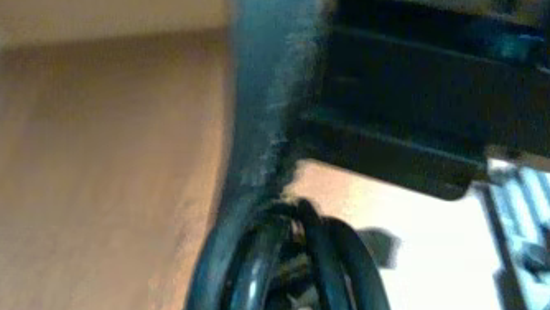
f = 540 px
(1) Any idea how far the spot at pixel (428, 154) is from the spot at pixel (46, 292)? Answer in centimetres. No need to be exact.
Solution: 50 centimetres
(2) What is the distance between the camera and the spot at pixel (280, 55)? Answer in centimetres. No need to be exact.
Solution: 12 centimetres
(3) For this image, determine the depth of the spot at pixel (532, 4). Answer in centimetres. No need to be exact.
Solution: 13 centimetres
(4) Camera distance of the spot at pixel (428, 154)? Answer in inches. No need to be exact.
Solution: 6 inches
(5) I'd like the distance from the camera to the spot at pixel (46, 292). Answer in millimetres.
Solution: 537 millimetres
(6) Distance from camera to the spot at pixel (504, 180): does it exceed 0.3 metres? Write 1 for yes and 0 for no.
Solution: 1
